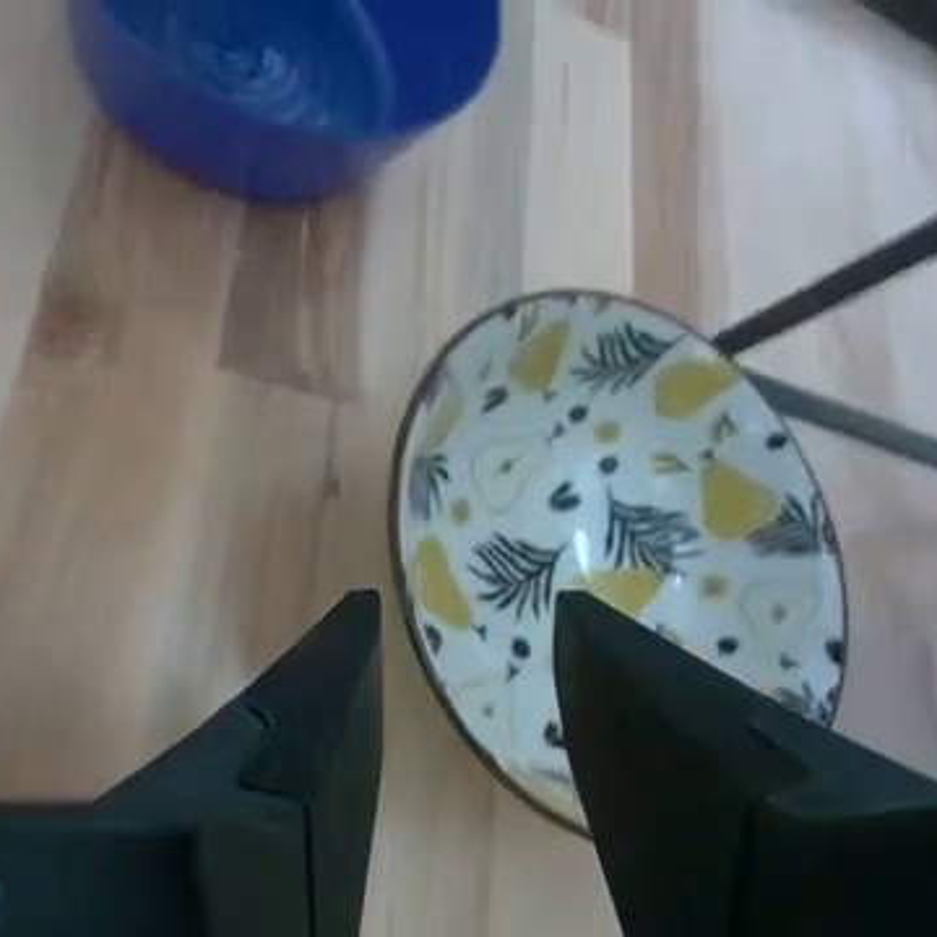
The patterned bowl seen at (x=602, y=477): which way does the glossy blue mini bowl seen at (x=271, y=92) have to move to get there, right or left? right
Would the gripper's fingertips pass the patterned bowl seen at (x=602, y=477) on a forward move of 0.07m? Reply YES or NO. NO.
Is the patterned bowl seen at (x=602, y=477) located up or down from the glossy blue mini bowl seen at (x=271, y=92), as seen in the picture? down
